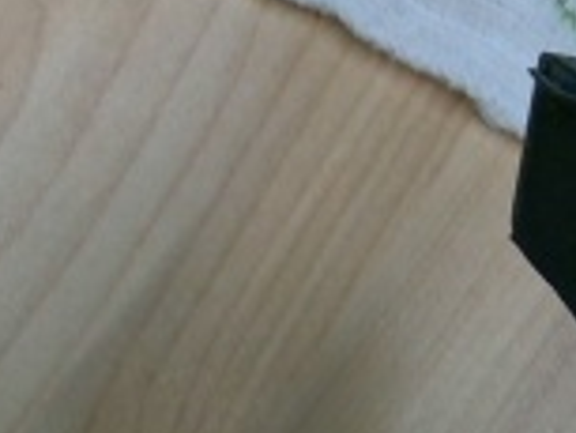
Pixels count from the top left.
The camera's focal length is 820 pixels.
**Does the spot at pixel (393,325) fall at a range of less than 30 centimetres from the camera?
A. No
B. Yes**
B.

